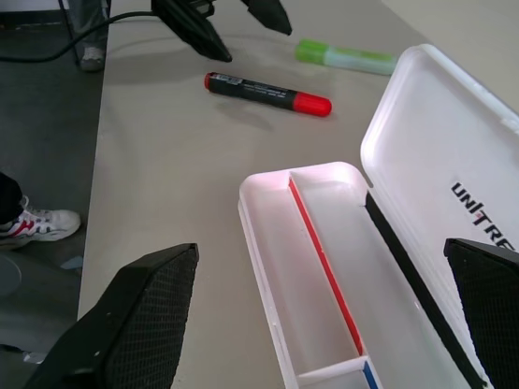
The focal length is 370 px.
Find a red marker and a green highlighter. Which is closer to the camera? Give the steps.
Red marker: at (219, 83), depth ≈ 35.6 cm
Green highlighter: at (312, 51), depth ≈ 42.4 cm
Compare the depths: 35.6 < 42.4
Closer to the camera: red marker
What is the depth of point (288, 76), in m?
0.41
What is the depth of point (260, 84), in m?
0.36
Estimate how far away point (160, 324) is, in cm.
7.4
